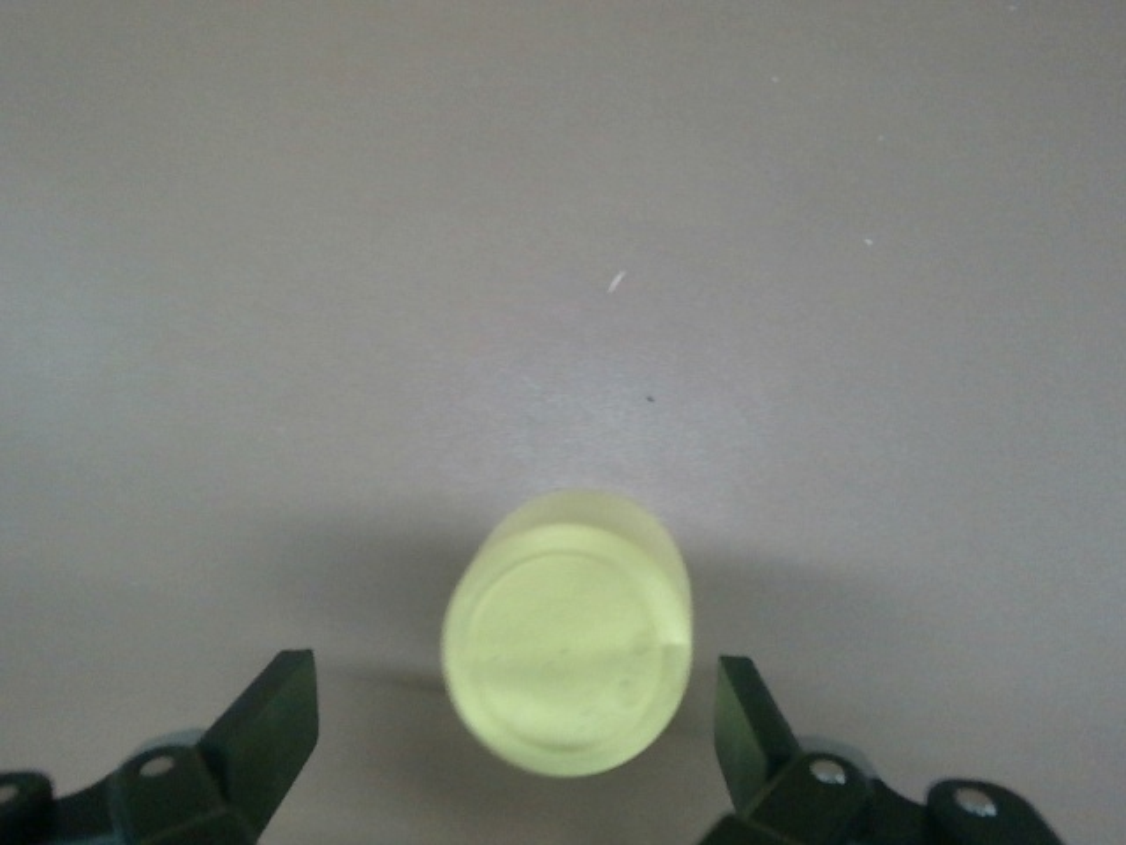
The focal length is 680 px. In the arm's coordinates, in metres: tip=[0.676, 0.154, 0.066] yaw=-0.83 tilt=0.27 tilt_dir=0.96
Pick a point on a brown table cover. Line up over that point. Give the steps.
Brown table cover: at (563, 210)
Going straight down, the gripper lands at: (522, 673)
Error right in the picture ≈ 0.008 m
Error up in the picture ≈ 0.149 m
Picture right, in the arm's axes = (cos(yaw), sin(yaw)) = (cos(-0.83), sin(-0.83)) = (0.675, -0.738)
Picture up, in the arm's axes = (-sin(yaw), cos(yaw)) = (0.738, 0.675)
Move = error right * picture right + error up * picture up = 0.008 * (0.675, -0.738) + 0.149 * (0.738, 0.675) = (0.115, 0.095) m
New position = tip + move = (0.676, 0.154) + (0.115, 0.095) = (0.791, 0.249) m
Length of the move = sqrt(0.115^2 + 0.095^2) = 0.149 m
Lined up before the move (within 0.02 m)? 0.149 >= 0.02, so no
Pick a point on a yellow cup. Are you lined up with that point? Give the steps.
Yellow cup: at (567, 634)
Going straight down, the gripper lands at: (522, 673)
Error right in the picture ≈ 0.012 m
Error up in the picture ≈ 0.011 m
Picture right, in the arm's axes = (cos(yaw), sin(yaw)) = (cos(-0.83), sin(-0.83)) = (0.675, -0.738)
Picture up, in the arm's axes = (-sin(yaw), cos(yaw)) = (0.738, 0.675)
Move = error right * picture right + error up * picture up = 0.012 * (0.675, -0.738) + 0.011 * (0.738, 0.675) = (0.016, -0.001) m
New position = tip + move = (0.676, 0.154) + (0.016, -0.001) = (0.692, 0.153) m
Length of the move = sqrt(0.016^2 + (-0.001)^2) = 0.016 m
Lined up (within 0.02 m)? 0.016 < 0.02, so yes
